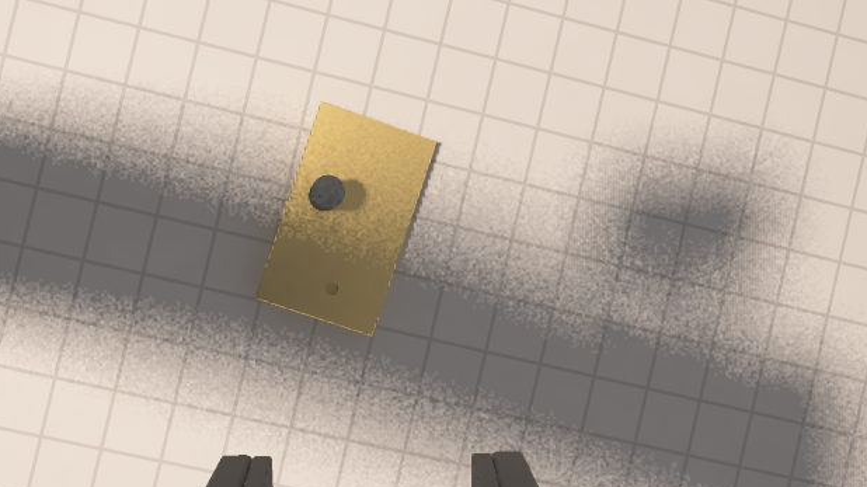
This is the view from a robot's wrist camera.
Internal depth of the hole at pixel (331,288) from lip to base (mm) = 5
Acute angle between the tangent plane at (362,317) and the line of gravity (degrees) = 90
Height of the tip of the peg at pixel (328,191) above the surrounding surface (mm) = 36
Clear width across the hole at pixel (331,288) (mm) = 6
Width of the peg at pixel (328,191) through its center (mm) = 13
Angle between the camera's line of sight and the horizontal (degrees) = 81
